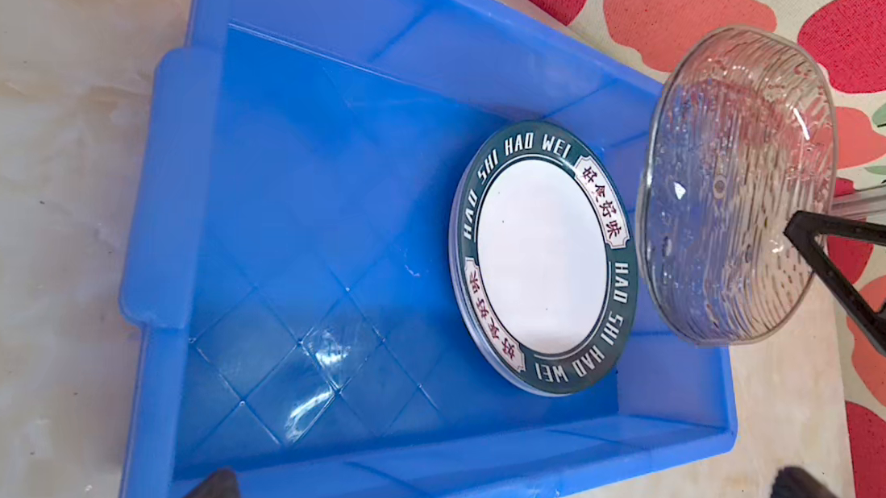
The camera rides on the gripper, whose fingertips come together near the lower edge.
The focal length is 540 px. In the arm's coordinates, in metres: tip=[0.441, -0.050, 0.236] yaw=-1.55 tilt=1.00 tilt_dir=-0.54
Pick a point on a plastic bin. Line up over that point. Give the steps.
Plastic bin: at (345, 75)
Where the gripper would land: (201, 424)
Offset right in the image ≈ 0.049 m
Offset up in the image ≈ 0.187 m
Image right, in the arm's axes = (cos(yaw), sin(yaw)) = (cos(-1.55), sin(-1.55)) = (0.021, -1.000)
Image up, in the arm's axes = (-sin(yaw), cos(yaw)) = (1.000, 0.021)
Move = offset right * image right + offset up * image up = 0.049 * (0.021, -1.000) + 0.187 * (1.000, 0.021) = (0.188, -0.045) m
Target = tip + move = (0.441, -0.050) + (0.188, -0.045) = (0.629, -0.095) m
Length of the move = sqrt(0.188^2 + (-0.045)^2) = 0.193 m
Lined up already (within 0.02 m)? 0.193 >= 0.02, so no
